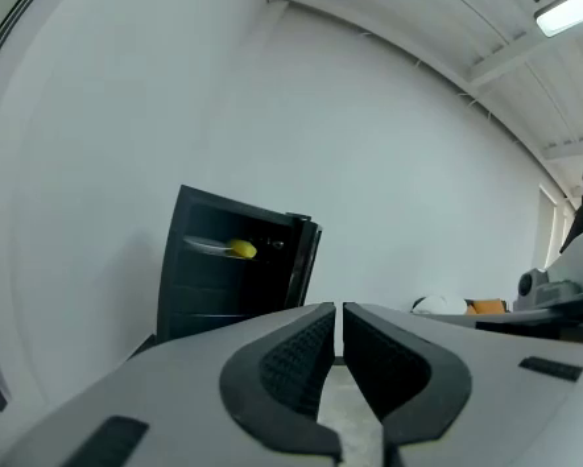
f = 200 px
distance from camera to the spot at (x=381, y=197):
131 centimeters.
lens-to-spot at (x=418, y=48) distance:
103 centimeters.
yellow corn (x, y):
(x=242, y=249)
